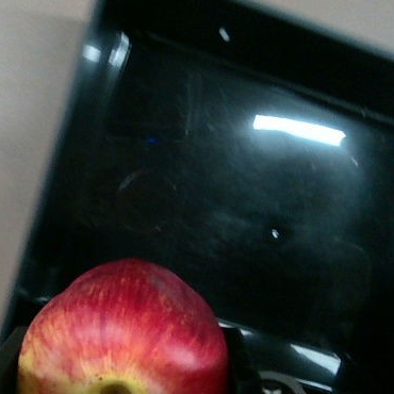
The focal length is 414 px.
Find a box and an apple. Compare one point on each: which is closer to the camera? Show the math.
Box: at (256, 187), depth ≈ 30.9 cm
Apple: at (124, 358), depth ≈ 11.7 cm
Comparison: 11.7 < 30.9
Answer: apple
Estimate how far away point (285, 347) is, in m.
0.333
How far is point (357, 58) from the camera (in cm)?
21.7
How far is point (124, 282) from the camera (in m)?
0.133
